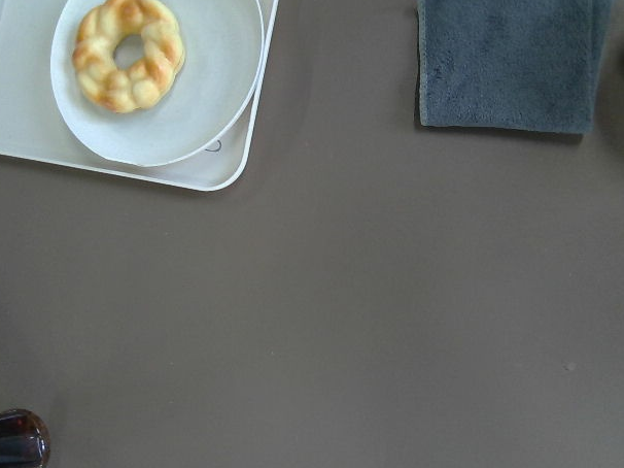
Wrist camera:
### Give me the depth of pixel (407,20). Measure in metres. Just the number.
0.386

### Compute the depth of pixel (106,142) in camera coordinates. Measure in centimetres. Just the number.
42.3

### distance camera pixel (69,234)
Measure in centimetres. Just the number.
44.3

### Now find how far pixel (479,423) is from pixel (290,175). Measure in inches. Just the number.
9.5

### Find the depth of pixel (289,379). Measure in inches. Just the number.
15.2

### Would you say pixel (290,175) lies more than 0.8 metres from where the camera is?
no

